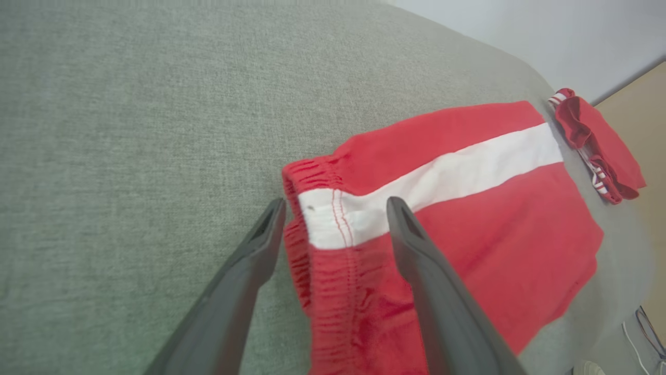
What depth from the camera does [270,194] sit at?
13.5cm

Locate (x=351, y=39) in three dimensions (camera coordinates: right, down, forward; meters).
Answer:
(0.016, -0.149, 0.236)

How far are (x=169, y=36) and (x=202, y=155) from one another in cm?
8.9

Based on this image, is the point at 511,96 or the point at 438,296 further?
the point at 511,96

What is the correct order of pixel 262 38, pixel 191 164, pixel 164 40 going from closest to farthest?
1. pixel 191 164
2. pixel 164 40
3. pixel 262 38

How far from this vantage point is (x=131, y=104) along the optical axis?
124mm

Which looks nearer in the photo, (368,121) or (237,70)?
(237,70)

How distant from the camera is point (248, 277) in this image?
7.3cm

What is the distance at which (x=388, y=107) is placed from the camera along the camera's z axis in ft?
0.68

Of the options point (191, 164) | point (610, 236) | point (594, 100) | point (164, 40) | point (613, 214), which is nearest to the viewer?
point (191, 164)

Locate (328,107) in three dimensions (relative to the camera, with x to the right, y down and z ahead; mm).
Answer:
(-4, -64, 178)

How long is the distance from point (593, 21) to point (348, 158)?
102.2 centimetres

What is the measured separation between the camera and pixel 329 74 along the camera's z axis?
19.5 cm

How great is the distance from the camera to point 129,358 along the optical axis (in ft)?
0.30

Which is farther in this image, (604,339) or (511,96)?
(511,96)

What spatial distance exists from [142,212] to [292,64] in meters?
0.14

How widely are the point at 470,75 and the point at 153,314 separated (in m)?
0.38

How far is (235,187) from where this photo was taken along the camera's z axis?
129mm

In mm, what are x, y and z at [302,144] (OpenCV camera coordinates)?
(-20, -33, 156)

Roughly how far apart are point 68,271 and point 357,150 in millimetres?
141

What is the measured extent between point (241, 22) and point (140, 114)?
0.11 meters

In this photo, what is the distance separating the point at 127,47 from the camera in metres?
0.14

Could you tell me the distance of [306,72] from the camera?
0.610 feet
